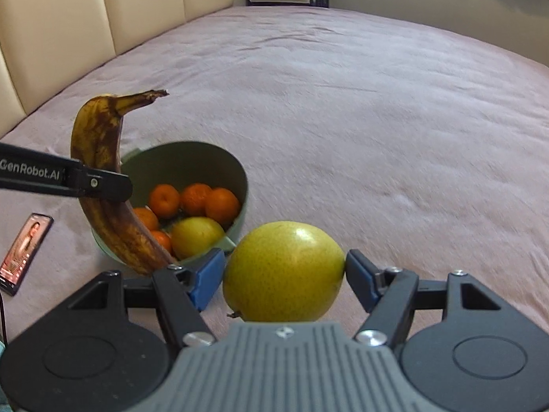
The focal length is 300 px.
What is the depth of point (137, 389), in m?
0.039
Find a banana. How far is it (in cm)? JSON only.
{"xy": [96, 131], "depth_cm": 16.0}
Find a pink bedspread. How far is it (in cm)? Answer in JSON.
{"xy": [437, 151], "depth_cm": 45.7}
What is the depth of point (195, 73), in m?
0.747
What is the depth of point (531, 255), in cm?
28.7
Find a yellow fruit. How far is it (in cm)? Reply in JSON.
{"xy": [284, 273], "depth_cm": 11.7}
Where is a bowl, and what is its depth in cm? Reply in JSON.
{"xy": [179, 163], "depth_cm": 38.5}
